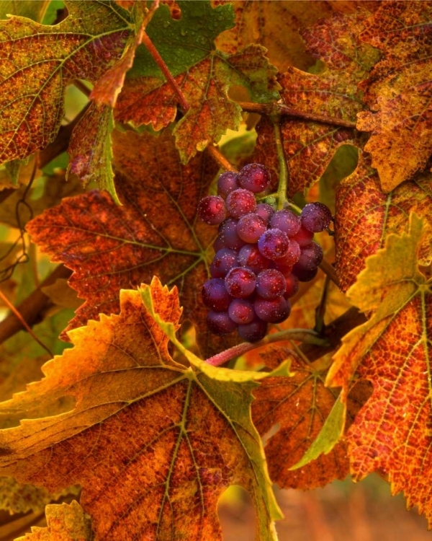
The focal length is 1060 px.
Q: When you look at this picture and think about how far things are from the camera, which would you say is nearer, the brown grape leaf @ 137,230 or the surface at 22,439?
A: The surface at 22,439
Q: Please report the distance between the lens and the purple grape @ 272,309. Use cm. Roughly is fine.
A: 42 centimeters
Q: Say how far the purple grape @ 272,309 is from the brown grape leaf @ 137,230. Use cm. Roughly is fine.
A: 9 centimeters
